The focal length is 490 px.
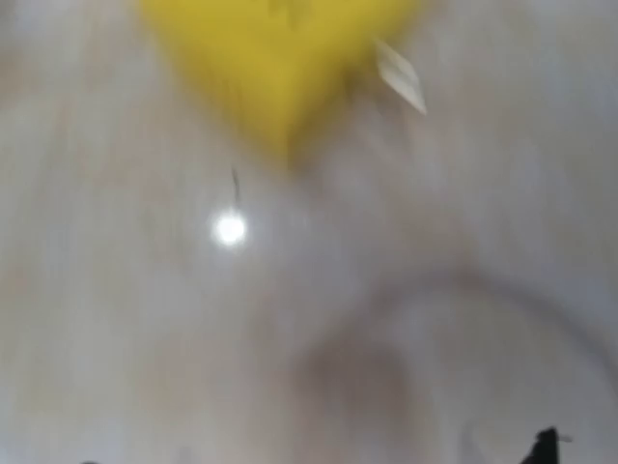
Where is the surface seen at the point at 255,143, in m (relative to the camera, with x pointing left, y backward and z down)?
(0.017, -0.165, -0.030)

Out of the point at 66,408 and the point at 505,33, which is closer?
the point at 66,408

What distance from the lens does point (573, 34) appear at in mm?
177

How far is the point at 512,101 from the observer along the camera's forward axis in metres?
0.171

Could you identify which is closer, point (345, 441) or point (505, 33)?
point (345, 441)

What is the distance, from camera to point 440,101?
6.69 inches

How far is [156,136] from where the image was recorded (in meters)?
0.164

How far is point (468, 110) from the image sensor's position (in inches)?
6.69

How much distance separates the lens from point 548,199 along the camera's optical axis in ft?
0.547

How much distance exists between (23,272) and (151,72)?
8.3cm

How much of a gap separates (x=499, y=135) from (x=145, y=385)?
15.0 cm

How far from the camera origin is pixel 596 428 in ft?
0.512

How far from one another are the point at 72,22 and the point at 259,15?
0.072 meters

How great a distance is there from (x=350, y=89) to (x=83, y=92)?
96 millimetres

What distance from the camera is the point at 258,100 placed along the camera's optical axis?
0.547 feet

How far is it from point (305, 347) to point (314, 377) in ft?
0.033

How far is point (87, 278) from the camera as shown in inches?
6.16

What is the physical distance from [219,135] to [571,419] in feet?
0.521

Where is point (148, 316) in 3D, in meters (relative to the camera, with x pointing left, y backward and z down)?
(0.051, -0.156, 0.027)

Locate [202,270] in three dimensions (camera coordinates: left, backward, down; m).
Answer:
(0.033, -0.159, 0.012)
